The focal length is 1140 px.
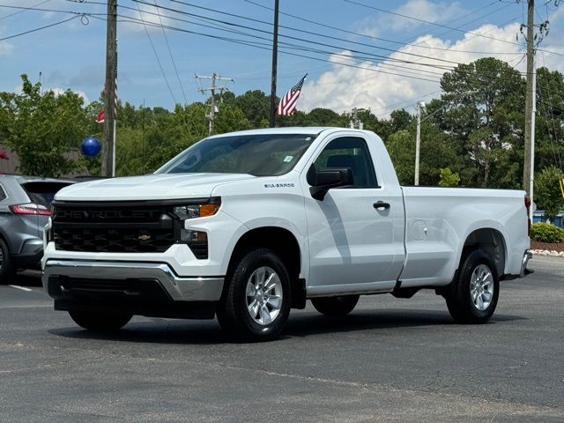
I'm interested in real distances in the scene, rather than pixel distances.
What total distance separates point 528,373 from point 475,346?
1638mm

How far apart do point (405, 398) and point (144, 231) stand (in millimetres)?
3335

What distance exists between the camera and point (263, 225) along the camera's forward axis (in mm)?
10219

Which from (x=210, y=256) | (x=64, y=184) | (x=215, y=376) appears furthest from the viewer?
(x=64, y=184)

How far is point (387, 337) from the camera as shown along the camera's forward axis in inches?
438

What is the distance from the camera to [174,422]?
650cm

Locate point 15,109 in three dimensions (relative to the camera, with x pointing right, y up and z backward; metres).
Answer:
(-10.60, 4.05, -45.25)

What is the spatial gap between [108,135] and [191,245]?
879 inches

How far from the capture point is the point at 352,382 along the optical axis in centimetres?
808

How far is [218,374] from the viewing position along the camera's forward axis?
830cm

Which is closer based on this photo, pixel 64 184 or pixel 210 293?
pixel 210 293

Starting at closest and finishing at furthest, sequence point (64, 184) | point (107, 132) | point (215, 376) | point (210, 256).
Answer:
point (215, 376) → point (210, 256) → point (64, 184) → point (107, 132)

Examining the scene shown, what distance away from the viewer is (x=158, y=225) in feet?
32.2

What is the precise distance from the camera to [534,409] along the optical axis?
7.22 m

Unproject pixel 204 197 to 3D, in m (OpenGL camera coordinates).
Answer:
(-0.67, 0.12, -9.84)

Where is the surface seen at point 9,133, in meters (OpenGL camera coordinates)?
(-10.59, 3.03, -44.19)

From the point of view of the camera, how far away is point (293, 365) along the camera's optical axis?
8883 mm

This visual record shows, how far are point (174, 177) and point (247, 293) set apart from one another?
129 centimetres

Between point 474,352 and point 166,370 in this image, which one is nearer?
point 166,370

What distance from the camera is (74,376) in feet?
26.7

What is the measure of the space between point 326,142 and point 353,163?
476mm

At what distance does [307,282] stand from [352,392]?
317cm

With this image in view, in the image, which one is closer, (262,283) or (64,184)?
(262,283)
